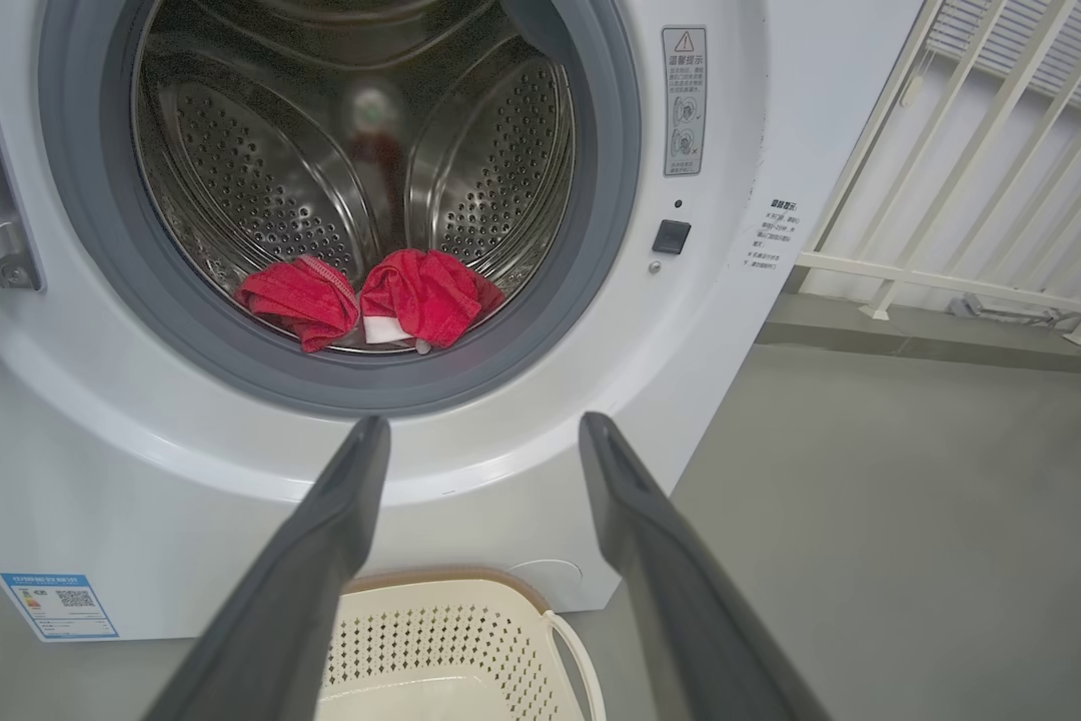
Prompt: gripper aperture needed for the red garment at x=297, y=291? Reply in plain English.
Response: A grasp on the red garment at x=297, y=291 requires a jaw opening of about 3.2 in.

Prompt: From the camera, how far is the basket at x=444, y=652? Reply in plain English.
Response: The basket at x=444, y=652 has a depth from the camera of 20.8 in.

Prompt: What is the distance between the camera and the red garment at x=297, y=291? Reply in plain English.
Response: The estimated depth of the red garment at x=297, y=291 from the camera is 15.6 in.

